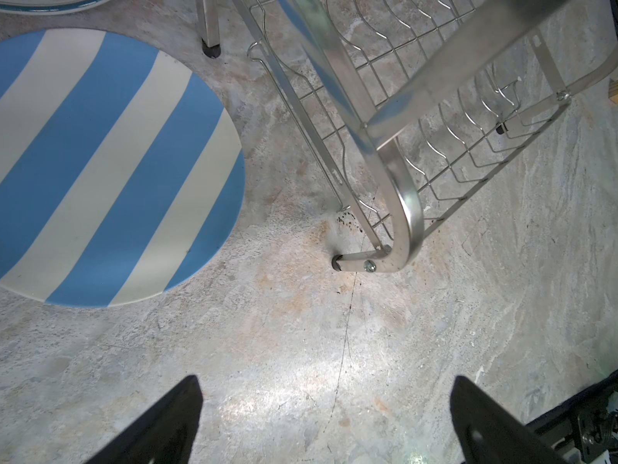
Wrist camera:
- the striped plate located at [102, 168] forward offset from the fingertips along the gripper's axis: 15 cm
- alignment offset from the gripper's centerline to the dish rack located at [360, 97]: 2 cm right / 9 cm up
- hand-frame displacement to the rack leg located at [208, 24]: 9 cm left / 14 cm up / 20 cm forward
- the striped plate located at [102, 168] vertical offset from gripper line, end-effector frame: 4 cm up
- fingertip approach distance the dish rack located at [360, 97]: 7 cm
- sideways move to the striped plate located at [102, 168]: 18 cm left
